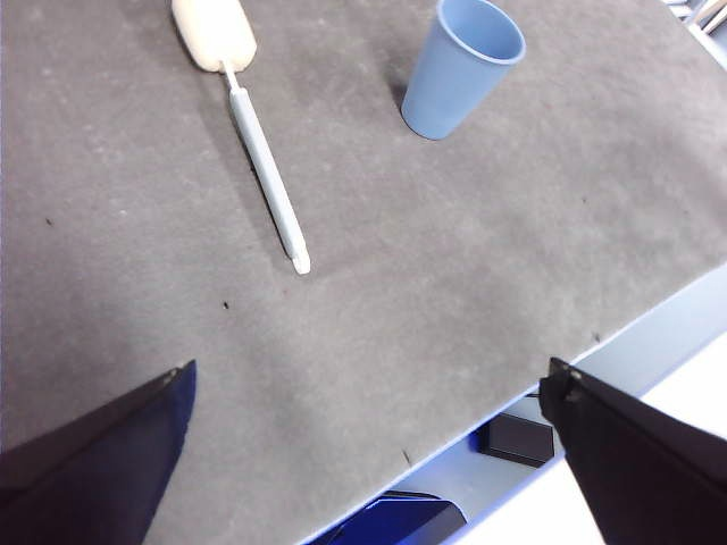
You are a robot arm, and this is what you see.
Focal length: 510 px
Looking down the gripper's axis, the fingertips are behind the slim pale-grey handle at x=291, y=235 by 24.8 cm.
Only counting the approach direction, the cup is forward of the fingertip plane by 32.3 cm.
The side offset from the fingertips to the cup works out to 8.0 cm right.
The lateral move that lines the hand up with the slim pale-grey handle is 5.9 cm left.
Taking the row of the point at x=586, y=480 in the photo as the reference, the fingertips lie above it.
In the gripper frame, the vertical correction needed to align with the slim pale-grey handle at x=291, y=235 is 3.4 cm down.
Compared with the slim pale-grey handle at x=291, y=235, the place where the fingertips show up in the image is lower.
